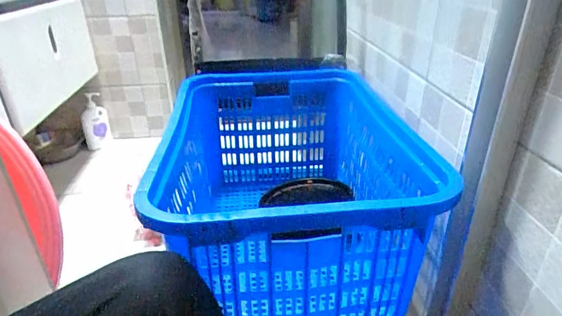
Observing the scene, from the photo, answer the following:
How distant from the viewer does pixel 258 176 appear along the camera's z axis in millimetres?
1184

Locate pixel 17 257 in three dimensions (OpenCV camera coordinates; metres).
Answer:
(-0.349, 0.132, 0.505)

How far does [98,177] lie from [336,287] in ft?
4.32

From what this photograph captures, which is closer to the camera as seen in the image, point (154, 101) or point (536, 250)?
point (536, 250)

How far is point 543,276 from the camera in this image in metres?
0.48

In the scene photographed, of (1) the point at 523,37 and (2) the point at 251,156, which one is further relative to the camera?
(2) the point at 251,156

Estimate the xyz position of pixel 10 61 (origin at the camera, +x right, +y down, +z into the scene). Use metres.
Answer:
(-0.938, -0.337, 1.323)

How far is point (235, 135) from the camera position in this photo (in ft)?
3.55

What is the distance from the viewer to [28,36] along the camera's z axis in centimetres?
128.7

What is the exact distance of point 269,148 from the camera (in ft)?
3.63

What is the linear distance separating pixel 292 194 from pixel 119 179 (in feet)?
2.87

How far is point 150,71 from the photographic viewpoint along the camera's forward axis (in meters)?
1.64

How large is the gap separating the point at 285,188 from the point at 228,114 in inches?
10.58

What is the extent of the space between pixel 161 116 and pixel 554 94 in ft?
5.15

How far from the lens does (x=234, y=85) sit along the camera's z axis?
40.03 inches

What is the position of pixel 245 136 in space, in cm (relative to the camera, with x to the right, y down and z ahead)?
(-10.1, -6.1, 109.7)

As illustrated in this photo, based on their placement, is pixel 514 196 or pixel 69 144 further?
pixel 69 144

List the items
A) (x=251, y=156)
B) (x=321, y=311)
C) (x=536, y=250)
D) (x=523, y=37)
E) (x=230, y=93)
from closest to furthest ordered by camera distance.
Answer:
1. (x=523, y=37)
2. (x=536, y=250)
3. (x=321, y=311)
4. (x=230, y=93)
5. (x=251, y=156)

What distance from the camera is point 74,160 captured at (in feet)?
5.28

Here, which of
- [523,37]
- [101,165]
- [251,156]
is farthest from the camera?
[101,165]

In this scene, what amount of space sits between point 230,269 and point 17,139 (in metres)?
0.46

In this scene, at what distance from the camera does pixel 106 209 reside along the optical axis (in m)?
1.56

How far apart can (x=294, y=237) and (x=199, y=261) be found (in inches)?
5.40
